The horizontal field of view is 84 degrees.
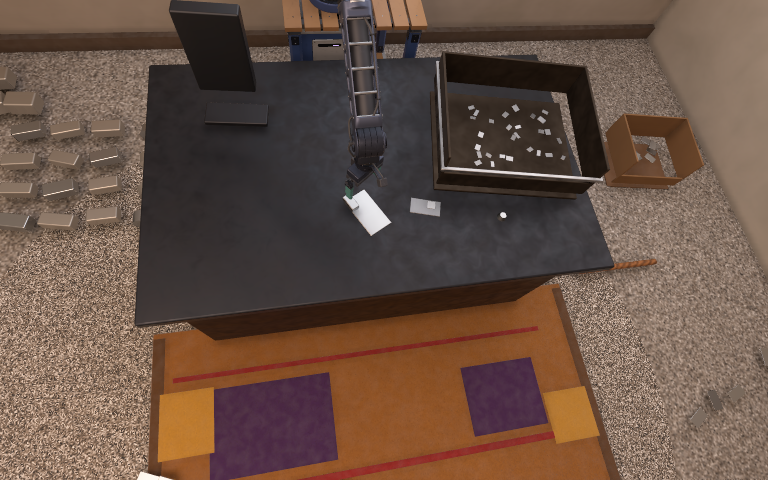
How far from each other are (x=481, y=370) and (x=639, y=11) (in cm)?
266.5

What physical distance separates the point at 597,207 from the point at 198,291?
2.184 meters

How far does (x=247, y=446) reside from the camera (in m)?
1.780

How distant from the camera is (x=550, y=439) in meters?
1.939

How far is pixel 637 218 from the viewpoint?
97.56 inches

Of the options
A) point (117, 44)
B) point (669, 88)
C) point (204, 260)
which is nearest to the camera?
point (204, 260)

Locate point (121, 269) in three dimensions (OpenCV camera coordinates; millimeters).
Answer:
(-1246, 140, 2017)

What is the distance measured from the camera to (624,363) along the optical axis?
213.6cm

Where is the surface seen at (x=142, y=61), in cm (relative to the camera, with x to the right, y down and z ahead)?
(-141.1, -104.3, 248.3)

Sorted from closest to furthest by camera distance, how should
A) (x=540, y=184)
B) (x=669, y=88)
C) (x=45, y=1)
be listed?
1. (x=540, y=184)
2. (x=45, y=1)
3. (x=669, y=88)

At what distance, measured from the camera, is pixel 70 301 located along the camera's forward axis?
193.6 centimetres

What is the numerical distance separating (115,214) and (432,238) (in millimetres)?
1561

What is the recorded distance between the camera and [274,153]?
152.9 cm

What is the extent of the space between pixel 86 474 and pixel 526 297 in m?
2.085

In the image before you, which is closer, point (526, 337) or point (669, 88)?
point (526, 337)

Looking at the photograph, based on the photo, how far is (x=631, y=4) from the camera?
2821 mm

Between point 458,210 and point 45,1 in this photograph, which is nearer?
point 458,210

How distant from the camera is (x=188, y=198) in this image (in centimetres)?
142.4

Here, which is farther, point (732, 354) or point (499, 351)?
point (732, 354)

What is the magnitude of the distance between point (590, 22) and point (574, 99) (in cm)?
172.9

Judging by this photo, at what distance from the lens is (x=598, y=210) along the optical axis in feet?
8.093

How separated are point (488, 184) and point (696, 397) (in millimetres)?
1654

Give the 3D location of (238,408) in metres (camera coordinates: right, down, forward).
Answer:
(-0.627, 0.726, 1.830)
